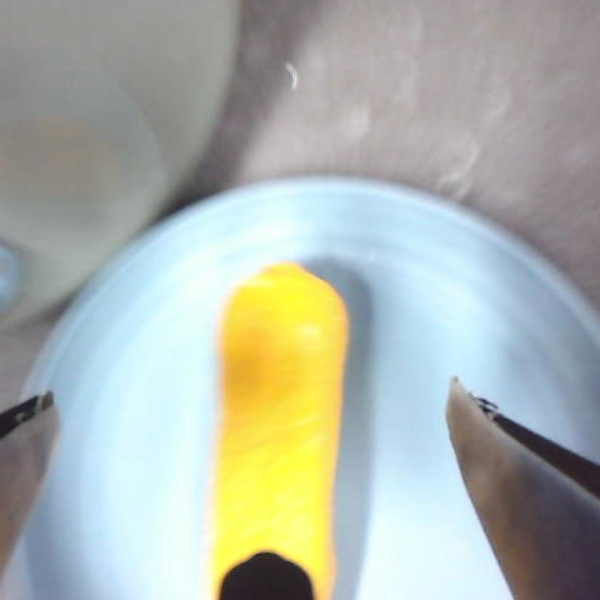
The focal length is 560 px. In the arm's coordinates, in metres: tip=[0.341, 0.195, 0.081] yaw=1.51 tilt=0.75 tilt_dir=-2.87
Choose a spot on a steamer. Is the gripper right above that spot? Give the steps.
Steamer: pixel (9, 139)
Going straight down, the gripper lands at: (288, 423)
Gap right in the image ~ -0.058 m
Gap up in the image ~ 0.066 m
Image right, in the arm's axes = (cos(yaw), sin(yaw)) = (cos(1.51), sin(1.51)) = (0.061, 0.998)
Image up, in the arm's axes = (-sin(yaw), cos(yaw)) = (-0.998, 0.061)
Move = gap right * image right + gap up * image up = -0.058 * (0.061, 0.998) + 0.066 * (-0.998, 0.061) = (-0.069, -0.054) m
New position = tip + move = (0.341, 0.195) + (-0.069, -0.054) = (0.272, 0.141) m
Length of the move = sqrt((-0.069)**2 + (-0.054)**2) = 0.088 m
Lined up (within 0.02 m)? 0.088 >= 0.02, so no
